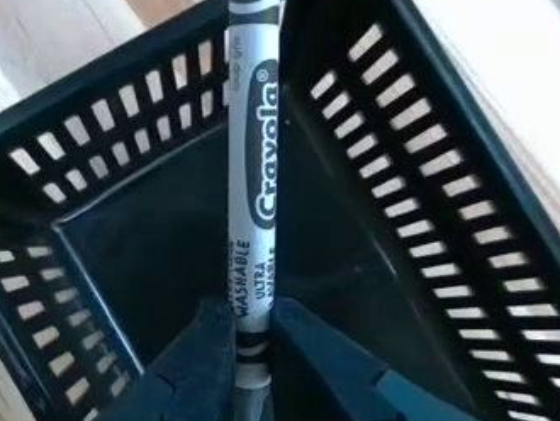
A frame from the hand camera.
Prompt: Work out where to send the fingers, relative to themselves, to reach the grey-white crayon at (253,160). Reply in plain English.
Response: Head 0.3 centimeters left, 3.6 centimeters up and 1.4 centimeters back.

